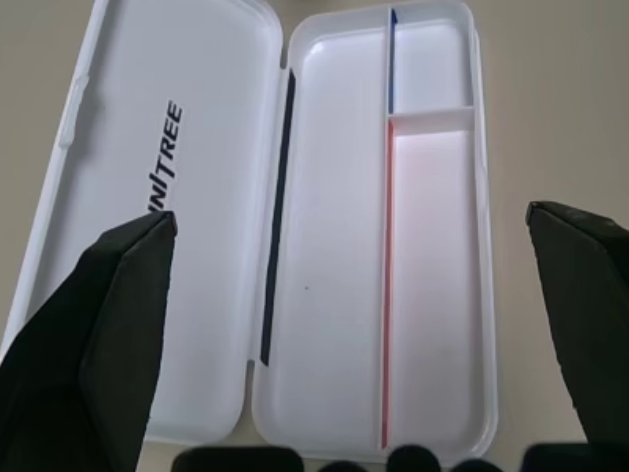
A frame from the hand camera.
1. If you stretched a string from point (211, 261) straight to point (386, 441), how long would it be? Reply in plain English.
Between point (211, 261) and point (386, 441), the distance is 9.2 centimetres.
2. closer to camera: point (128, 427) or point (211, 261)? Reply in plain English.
Looking at point (128, 427) and point (211, 261), what sits nearer the lens is point (128, 427).
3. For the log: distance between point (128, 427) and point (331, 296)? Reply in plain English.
The segment joining point (128, 427) and point (331, 296) has a length of 15.4 centimetres.
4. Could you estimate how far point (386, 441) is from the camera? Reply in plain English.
From the lens, point (386, 441) is about 22.1 centimetres away.
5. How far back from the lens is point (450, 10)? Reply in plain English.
Point (450, 10) lies at roughly 27.7 centimetres from the camera.
